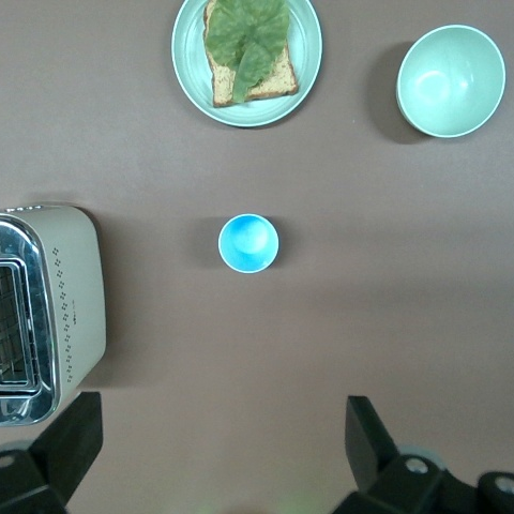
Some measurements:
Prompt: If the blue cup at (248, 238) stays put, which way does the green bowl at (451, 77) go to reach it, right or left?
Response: left

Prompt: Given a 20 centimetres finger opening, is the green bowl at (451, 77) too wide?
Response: no

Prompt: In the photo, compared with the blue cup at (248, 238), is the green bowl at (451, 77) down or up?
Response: up

